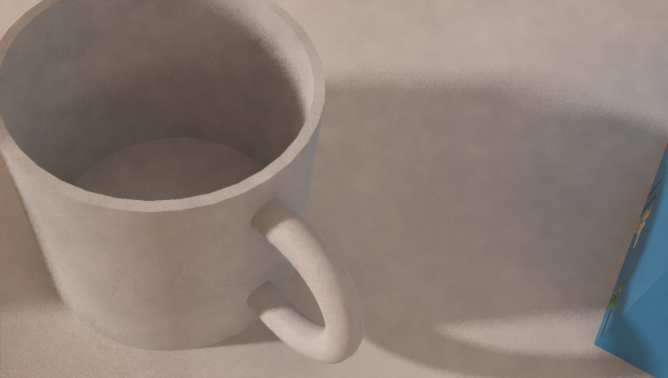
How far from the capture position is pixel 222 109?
9.95 inches

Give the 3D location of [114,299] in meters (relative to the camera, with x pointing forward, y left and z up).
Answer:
(0.199, 0.060, -0.030)

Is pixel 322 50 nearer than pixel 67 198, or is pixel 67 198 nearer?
pixel 67 198

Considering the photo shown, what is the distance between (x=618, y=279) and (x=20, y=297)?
0.200m

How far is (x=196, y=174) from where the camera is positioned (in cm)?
25.9

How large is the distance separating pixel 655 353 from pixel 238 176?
150 mm

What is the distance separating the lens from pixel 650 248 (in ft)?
0.769

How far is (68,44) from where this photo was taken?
211mm

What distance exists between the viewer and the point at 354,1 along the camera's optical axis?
0.331 m

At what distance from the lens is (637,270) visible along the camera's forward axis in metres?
0.236

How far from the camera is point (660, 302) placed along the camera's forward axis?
0.212 meters

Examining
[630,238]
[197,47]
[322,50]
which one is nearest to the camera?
[197,47]

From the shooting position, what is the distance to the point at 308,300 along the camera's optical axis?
240 mm

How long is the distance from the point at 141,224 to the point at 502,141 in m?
0.170

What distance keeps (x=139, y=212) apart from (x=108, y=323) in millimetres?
66

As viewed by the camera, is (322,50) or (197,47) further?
(322,50)

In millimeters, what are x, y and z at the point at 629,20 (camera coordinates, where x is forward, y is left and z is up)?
(347, -141, 80)

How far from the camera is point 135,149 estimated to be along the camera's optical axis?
0.262 m

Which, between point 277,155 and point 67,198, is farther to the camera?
point 277,155

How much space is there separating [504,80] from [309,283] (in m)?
0.173

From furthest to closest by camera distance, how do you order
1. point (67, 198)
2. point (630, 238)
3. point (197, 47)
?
point (630, 238) > point (197, 47) > point (67, 198)

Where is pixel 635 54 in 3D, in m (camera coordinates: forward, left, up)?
(0.333, -0.138, 0.061)

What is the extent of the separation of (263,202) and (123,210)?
0.034 metres
